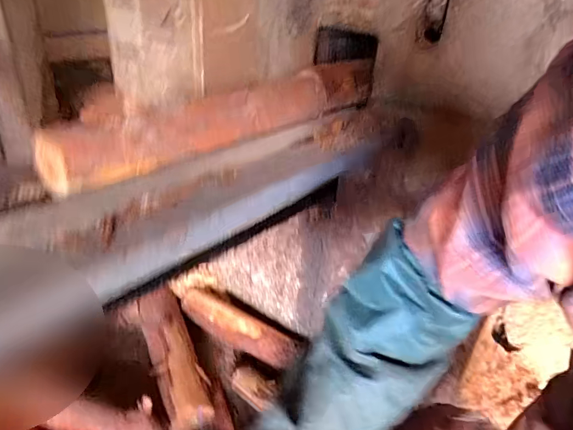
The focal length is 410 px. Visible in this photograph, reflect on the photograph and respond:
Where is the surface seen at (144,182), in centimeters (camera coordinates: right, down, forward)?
(-19.2, -4.4, 55.4)

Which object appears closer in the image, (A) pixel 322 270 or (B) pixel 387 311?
(B) pixel 387 311

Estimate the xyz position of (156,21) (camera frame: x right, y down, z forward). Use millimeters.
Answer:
(-322, -480, 1013)

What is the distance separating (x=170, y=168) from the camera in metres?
0.587

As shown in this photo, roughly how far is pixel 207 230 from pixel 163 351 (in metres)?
0.902

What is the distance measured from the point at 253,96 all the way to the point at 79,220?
0.367 meters

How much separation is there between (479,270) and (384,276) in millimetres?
74

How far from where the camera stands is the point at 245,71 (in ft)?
3.686

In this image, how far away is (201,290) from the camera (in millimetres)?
1564

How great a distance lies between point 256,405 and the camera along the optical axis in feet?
3.922

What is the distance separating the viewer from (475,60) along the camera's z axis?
78.6cm

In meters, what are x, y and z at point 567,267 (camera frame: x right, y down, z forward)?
(0.147, 0.028, 0.213)

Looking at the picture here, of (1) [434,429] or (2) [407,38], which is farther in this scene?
(2) [407,38]

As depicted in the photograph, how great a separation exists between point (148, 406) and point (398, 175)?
901 millimetres

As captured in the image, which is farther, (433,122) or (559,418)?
(433,122)

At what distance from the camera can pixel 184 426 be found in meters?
1.134

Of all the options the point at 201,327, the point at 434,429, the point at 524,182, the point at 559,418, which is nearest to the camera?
the point at 524,182

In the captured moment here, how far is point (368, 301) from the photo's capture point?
338 millimetres

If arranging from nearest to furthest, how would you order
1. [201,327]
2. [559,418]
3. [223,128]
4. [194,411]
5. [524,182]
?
[524,182]
[559,418]
[223,128]
[194,411]
[201,327]

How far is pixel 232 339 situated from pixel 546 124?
1.329 meters

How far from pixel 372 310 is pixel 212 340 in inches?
46.96

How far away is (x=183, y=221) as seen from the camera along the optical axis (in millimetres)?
525

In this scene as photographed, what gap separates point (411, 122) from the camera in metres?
0.899
